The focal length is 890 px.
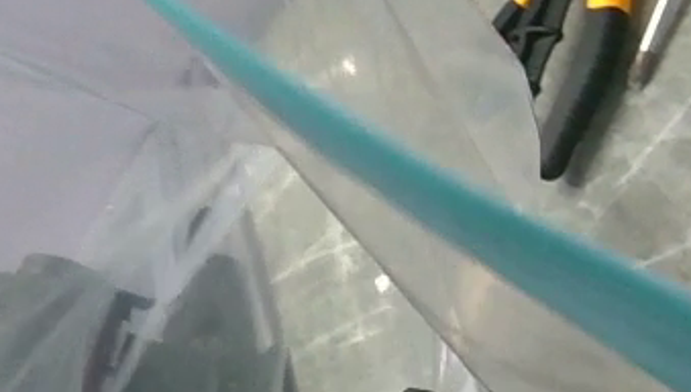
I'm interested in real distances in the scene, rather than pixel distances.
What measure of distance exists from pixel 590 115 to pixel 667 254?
0.194 feet

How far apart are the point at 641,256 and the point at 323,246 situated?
0.175 m

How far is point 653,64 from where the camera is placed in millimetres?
315

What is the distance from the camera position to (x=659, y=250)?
286mm

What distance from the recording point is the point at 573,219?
31.8 cm

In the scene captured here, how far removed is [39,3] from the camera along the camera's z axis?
59.5 cm

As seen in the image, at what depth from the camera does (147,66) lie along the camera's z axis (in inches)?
25.41

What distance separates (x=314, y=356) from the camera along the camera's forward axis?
40.5cm

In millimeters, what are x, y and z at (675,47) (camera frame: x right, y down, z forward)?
(105, -47, 312)

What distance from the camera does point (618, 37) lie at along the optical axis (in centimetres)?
32.2

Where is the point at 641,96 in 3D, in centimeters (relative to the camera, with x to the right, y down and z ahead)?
(9.6, -3.1, 31.5)

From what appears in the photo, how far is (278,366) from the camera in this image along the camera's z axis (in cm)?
42.3

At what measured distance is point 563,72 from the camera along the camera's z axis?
333mm

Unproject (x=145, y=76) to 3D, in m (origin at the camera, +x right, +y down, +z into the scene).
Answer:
(-0.148, -0.088, 0.649)
